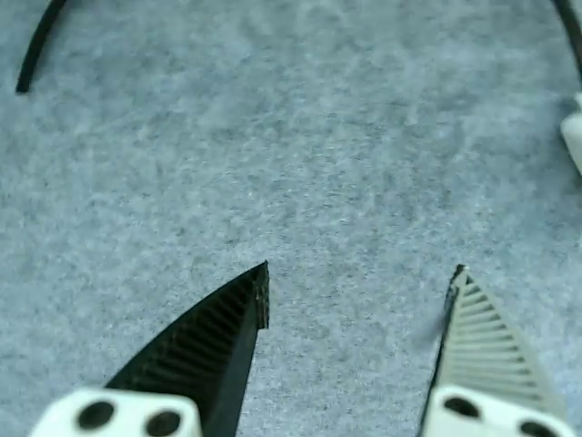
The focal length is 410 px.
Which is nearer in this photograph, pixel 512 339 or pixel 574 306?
pixel 512 339

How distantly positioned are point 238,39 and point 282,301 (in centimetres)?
12.3

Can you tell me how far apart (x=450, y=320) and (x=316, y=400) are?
0.17m

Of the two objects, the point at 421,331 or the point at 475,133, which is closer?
the point at 475,133

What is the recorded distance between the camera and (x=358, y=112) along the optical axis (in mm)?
161

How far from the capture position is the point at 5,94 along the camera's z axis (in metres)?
0.16

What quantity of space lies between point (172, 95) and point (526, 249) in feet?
0.55

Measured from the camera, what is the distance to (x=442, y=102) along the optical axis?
159 mm

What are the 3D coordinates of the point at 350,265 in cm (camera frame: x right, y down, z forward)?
(2.9, 2.2, 19.7)

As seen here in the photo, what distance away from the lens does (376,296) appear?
0.672 ft

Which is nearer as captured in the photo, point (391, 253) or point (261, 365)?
point (391, 253)

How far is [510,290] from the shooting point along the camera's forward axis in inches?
7.92

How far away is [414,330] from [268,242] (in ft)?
0.30

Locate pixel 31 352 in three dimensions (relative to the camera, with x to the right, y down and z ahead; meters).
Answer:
(-0.145, 0.075, 0.231)

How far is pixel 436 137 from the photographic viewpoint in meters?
0.17

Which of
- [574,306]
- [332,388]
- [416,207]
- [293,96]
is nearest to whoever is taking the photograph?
[293,96]

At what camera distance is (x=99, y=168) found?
176 millimetres

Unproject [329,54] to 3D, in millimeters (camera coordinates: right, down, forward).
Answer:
(15, -61, 152)

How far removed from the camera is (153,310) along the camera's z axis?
0.21 metres

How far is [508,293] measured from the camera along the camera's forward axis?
7.95 inches

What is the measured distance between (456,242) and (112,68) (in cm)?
16.2

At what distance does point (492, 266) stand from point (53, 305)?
0.721ft

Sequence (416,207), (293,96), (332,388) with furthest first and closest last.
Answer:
1. (332,388)
2. (416,207)
3. (293,96)
